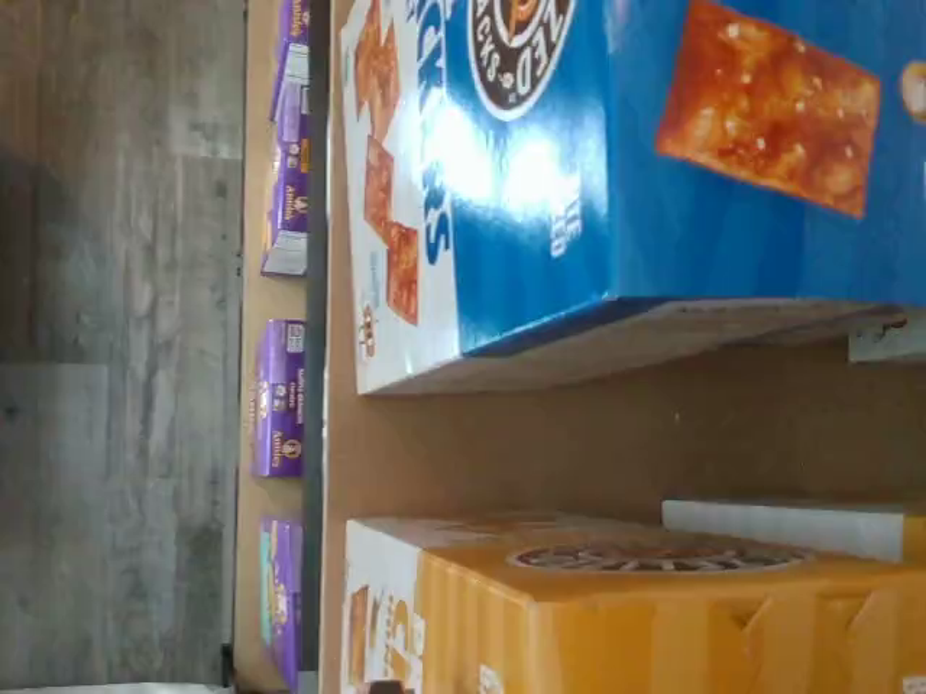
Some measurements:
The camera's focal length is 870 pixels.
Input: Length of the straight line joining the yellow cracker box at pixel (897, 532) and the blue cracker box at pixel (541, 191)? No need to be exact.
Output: It comes to 14 centimetres.
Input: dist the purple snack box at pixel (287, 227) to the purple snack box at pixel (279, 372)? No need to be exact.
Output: 13 centimetres
